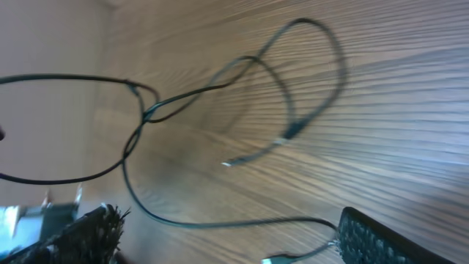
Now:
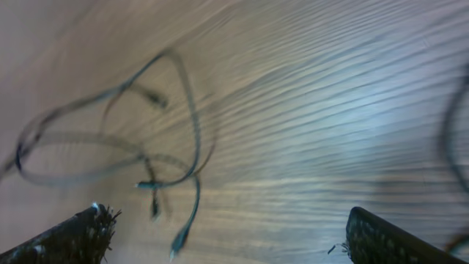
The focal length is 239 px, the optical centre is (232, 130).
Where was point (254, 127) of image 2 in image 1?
[389, 108]
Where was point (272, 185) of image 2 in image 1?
[386, 175]
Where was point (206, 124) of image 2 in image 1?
[327, 89]
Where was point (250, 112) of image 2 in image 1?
[389, 90]
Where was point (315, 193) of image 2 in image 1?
[444, 203]
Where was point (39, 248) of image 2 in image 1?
on the gripper
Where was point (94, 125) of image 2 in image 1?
[202, 59]
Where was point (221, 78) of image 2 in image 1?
[365, 44]
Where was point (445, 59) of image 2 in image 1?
out of view
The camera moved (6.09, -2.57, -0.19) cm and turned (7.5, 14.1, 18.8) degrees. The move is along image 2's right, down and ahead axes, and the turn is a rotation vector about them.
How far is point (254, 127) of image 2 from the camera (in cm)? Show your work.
Match in image 1: (389, 108)
Lens distortion: small
Corrected for the turn = (389, 108) rotated by (-7.5, -14.1, -18.8) degrees = (306, 105)
Parallax in x = 306 - 254 = 52 px
Pixels from centre = 306 - 232 = 74 px
Depth = (focal length * move right - pixels from centre * move ahead) / parallax = (239 * 6.09 - 74 * (-0.19)) / 52 = (1455.51 - (-14.06)) / 52 = 1469.57 / 52 = 28.3 cm
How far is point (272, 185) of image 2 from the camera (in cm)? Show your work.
Match in image 1: (386, 175)
Lens distortion: small
Corrected for the turn = (386, 175) rotated by (-7.5, -14.1, -18.8) degrees = (326, 162)
Parallax in x = 326 - 272 = 54 px
Pixels from centre = 326 - 232 = 94 px
Depth = (focal length * move right - pixels from centre * move ahead) / parallax = (239 * 6.09 - 94 * (-0.19)) / 54 = (1455.51 - (-17.86)) / 54 = 1473.37 / 54 = 27.3 cm
